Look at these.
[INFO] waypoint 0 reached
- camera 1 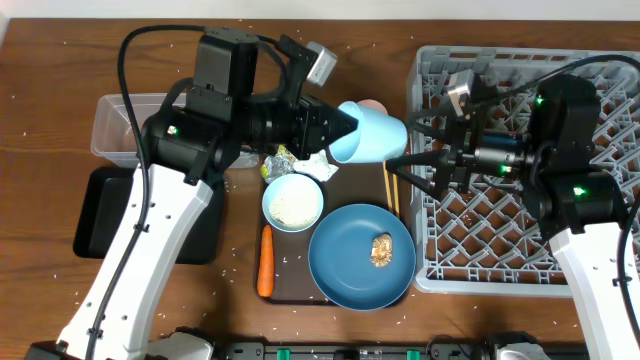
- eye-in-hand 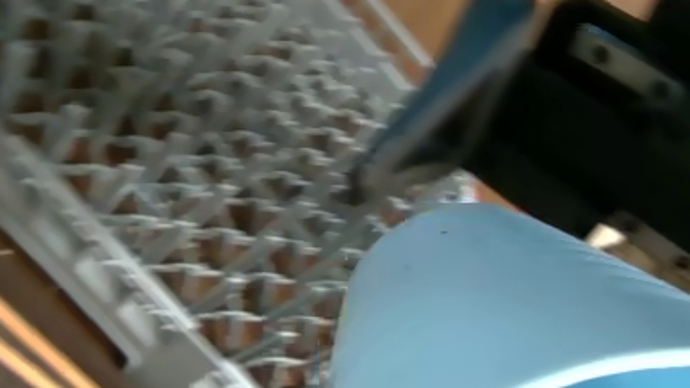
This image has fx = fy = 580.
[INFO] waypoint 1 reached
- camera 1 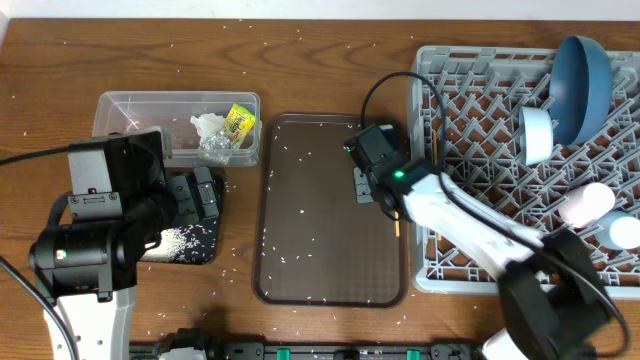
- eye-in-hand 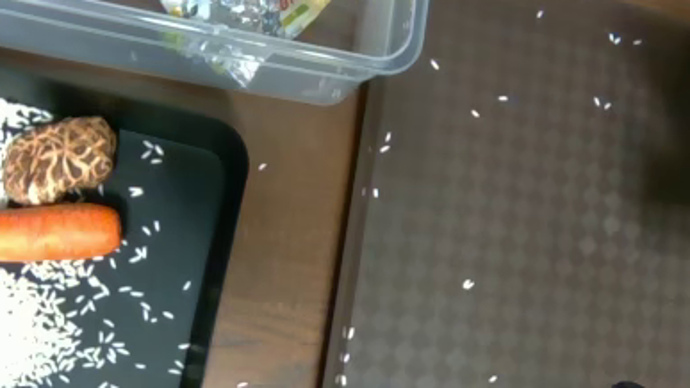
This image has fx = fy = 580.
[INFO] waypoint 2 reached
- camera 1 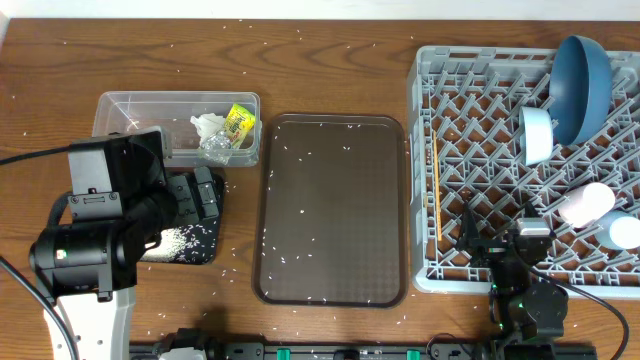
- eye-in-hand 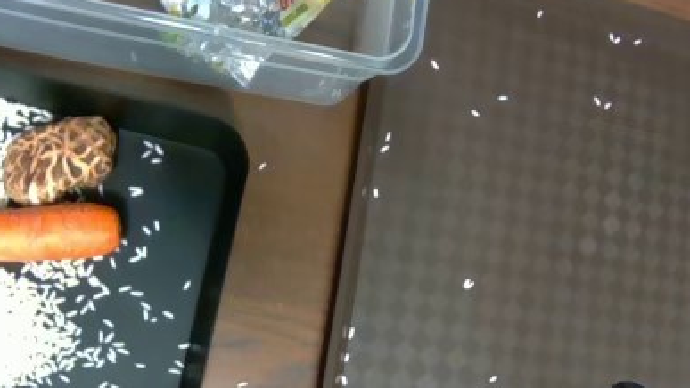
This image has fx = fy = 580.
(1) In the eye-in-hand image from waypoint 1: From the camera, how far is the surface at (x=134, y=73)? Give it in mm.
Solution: 340
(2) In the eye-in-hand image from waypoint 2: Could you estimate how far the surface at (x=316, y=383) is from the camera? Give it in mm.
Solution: 344
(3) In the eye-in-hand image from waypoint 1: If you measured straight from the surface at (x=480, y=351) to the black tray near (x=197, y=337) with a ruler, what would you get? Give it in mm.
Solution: 179
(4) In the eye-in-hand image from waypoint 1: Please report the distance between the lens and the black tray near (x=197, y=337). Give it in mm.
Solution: 324
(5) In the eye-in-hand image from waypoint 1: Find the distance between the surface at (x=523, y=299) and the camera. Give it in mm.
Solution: 385
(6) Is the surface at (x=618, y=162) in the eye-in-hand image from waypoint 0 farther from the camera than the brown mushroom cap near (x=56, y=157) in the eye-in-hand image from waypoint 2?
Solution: no
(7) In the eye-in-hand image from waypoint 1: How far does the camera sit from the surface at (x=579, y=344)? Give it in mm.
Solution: 391
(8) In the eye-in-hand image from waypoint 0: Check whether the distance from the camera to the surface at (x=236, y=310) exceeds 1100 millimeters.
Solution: no
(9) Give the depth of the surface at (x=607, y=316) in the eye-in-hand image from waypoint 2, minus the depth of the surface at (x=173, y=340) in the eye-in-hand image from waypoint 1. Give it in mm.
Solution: 77
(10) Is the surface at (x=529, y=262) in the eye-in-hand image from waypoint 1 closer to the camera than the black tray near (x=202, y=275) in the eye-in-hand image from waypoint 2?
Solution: no
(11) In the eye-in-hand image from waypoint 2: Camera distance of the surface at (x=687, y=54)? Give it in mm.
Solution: 449
